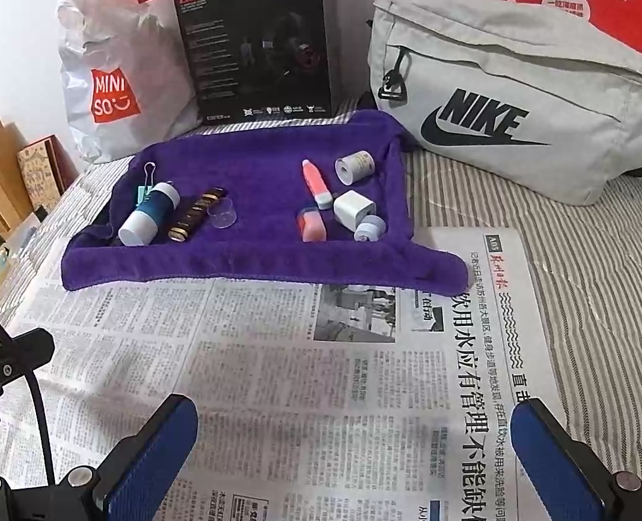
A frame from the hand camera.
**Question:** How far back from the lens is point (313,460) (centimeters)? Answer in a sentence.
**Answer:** Point (313,460) lies at roughly 20.3 cm from the camera.

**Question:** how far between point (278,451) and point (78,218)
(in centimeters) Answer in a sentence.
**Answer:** Point (278,451) and point (78,218) sit about 43.6 cm from each other.

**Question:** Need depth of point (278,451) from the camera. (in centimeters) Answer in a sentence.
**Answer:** In this image, the depth of point (278,451) is roughly 20.9 cm.

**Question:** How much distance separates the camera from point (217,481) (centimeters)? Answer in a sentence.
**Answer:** Point (217,481) appears at a camera distance of 19.9 cm.

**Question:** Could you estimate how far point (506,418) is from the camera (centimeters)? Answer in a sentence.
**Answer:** Point (506,418) is at a depth of 19.8 cm.

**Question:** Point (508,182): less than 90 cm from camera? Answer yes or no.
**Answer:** Yes.

